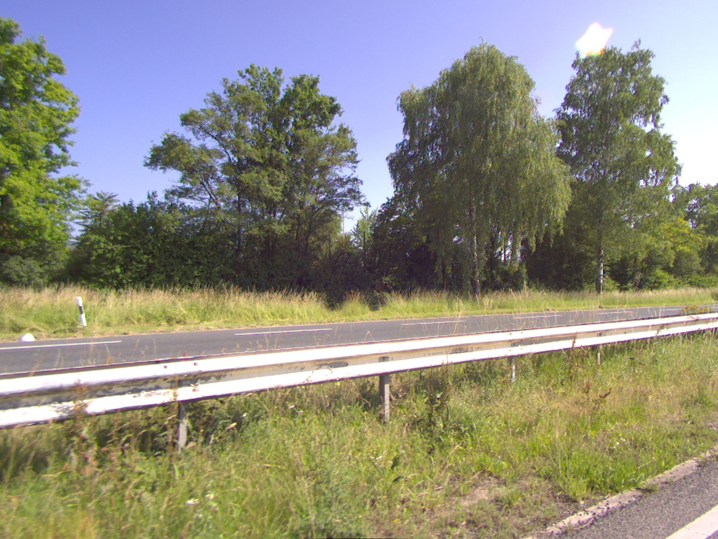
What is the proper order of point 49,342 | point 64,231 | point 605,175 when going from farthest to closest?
1. point 605,175
2. point 64,231
3. point 49,342

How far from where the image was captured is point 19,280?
20.3 metres

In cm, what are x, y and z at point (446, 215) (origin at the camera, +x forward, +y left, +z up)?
(2534, -504, 298)

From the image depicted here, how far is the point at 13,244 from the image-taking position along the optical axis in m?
21.6

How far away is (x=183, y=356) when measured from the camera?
10381 mm

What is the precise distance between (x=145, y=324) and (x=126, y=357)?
5.20 metres

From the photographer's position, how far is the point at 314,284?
28.7 metres

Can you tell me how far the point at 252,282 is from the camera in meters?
26.9

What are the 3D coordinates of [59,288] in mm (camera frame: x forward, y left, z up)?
(23050, 15536, -959)

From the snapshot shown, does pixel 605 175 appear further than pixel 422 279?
No

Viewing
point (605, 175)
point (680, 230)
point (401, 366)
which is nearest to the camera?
point (401, 366)

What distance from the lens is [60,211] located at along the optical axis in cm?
2269

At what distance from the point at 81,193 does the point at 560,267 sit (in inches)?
1590

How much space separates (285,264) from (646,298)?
28.0 metres

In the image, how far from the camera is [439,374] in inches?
191

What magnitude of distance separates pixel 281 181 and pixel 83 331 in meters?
12.7

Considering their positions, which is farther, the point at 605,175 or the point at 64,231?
the point at 605,175

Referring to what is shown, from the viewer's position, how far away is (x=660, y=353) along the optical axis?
6867 millimetres

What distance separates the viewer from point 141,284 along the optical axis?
24.3 metres

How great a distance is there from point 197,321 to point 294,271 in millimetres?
11264

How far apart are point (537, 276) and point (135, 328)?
40.2 m

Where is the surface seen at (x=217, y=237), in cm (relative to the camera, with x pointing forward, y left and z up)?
(2655, 850, 183)

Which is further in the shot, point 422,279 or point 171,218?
point 422,279
